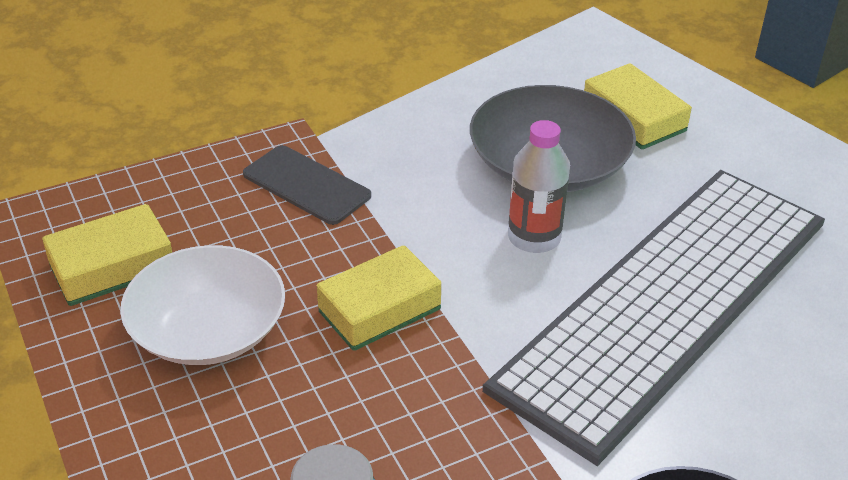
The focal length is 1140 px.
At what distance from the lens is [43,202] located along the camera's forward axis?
1.269m

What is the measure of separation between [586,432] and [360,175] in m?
0.442

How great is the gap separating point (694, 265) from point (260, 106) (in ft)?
5.055

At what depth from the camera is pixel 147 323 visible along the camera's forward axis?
1.110m

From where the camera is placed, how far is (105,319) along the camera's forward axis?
1136mm

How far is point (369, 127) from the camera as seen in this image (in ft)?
4.536

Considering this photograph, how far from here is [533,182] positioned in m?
1.156

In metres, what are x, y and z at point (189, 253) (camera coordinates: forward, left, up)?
(1.151, 0.236, -0.014)

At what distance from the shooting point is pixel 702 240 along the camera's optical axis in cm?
121.0

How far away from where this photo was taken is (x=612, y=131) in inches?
52.72

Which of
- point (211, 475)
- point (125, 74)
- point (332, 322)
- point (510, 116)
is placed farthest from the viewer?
point (125, 74)

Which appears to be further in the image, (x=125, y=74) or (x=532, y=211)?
(x=125, y=74)

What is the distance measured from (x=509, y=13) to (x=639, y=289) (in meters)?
1.814

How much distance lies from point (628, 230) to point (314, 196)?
0.347 m

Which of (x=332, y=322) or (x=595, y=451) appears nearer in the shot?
(x=595, y=451)

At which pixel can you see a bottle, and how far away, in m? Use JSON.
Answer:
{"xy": [539, 190], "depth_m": 1.161}

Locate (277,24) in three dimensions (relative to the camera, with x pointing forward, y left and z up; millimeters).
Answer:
(2806, 359, 529)

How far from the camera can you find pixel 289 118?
98.95 inches
